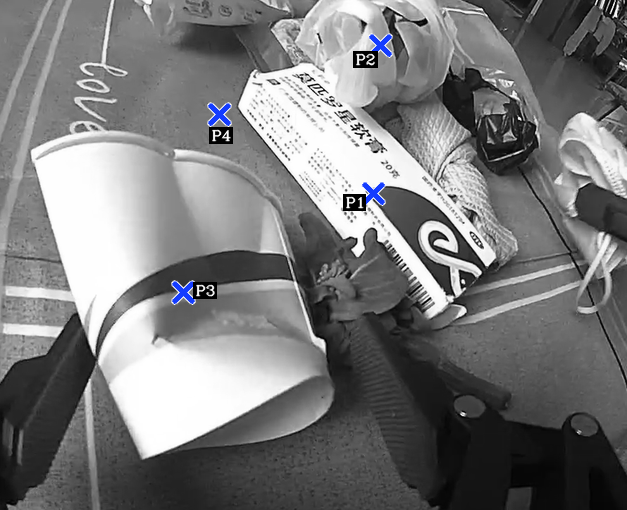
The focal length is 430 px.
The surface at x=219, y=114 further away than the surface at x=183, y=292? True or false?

true

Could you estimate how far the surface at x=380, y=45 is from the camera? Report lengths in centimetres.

around 16.7cm

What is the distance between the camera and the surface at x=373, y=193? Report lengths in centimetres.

around 17.5cm

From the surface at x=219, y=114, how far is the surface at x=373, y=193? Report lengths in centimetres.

around 9.0cm

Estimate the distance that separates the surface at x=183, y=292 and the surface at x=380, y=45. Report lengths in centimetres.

around 13.3cm

